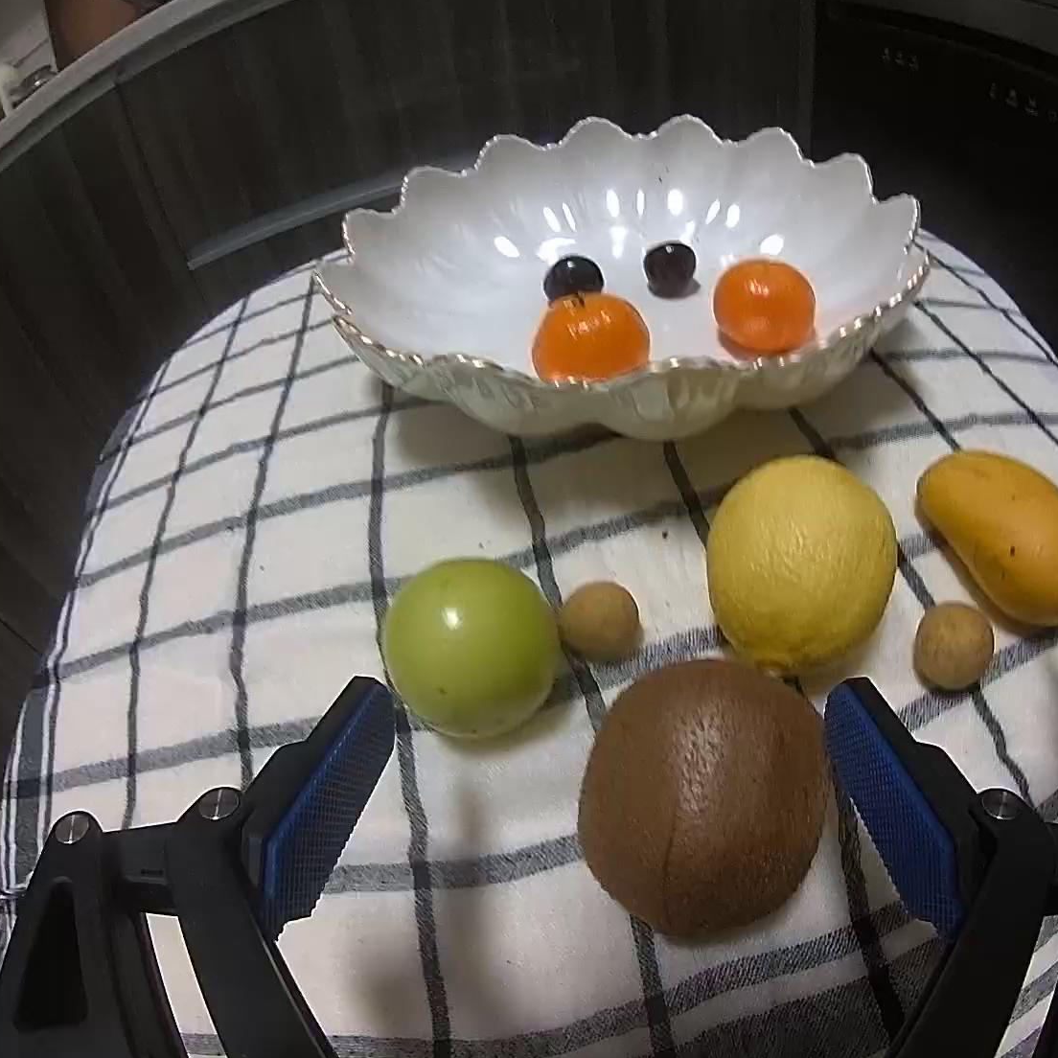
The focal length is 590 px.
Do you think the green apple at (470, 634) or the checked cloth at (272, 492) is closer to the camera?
The green apple.
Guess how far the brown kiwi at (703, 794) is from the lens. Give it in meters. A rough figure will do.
0.11 meters.
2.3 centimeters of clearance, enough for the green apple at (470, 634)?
Nope.
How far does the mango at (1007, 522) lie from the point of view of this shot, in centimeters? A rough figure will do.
16 centimeters.
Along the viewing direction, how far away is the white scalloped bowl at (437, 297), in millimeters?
293 millimeters.
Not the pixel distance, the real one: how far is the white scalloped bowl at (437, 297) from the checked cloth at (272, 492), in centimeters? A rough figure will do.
14 centimeters.
